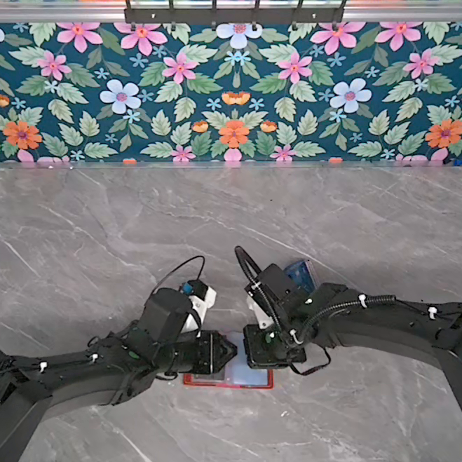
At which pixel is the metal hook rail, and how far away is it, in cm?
(299, 16), 93.2 cm
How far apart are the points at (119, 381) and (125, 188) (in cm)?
63.1
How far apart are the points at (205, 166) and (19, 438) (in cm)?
86.2
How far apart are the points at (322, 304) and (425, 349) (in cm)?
16.2
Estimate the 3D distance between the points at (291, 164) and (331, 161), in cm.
9.8
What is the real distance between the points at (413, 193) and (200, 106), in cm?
52.7
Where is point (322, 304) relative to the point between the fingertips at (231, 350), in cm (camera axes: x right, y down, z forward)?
11.1, -11.7, -20.6
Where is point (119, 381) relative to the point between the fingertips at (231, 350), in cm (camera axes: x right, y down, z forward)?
-15.1, -3.0, -25.0
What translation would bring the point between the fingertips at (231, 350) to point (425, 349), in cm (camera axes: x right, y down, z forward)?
18.6, -9.5, -34.8
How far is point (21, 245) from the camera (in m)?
1.094
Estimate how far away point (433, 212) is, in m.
1.148
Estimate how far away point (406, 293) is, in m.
1.016
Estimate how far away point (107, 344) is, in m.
0.674
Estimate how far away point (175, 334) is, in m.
0.734
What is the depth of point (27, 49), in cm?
102.5
